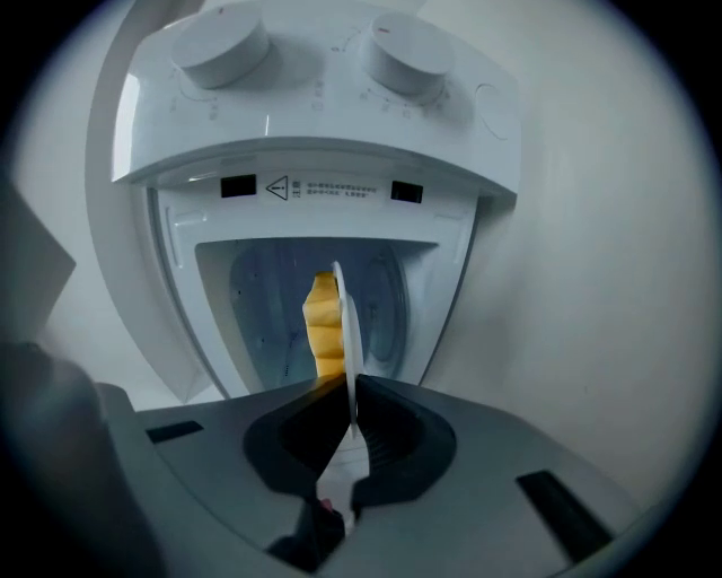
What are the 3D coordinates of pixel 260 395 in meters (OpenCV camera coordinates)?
(-0.047, 0.050, 0.065)

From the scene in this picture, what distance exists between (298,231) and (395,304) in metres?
0.152

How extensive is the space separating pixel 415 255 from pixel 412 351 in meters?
0.104

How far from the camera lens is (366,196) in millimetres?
96

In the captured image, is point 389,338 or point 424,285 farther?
point 389,338

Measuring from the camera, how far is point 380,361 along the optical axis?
0.853 ft

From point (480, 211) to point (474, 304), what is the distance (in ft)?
0.285

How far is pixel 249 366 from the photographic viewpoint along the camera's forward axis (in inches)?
6.15

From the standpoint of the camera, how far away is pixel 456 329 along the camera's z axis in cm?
16.7

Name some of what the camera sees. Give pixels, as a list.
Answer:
- plate [349, 329]

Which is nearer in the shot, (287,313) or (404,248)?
(404,248)

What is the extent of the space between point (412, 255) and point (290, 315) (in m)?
0.315

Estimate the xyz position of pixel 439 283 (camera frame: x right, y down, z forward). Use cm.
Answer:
(7.1, -0.5, 14.5)

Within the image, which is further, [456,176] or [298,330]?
[298,330]

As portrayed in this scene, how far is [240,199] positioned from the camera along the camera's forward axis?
80 mm

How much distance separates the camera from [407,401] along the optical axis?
6.8 centimetres

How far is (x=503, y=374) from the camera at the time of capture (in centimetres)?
10.9

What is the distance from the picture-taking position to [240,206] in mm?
82
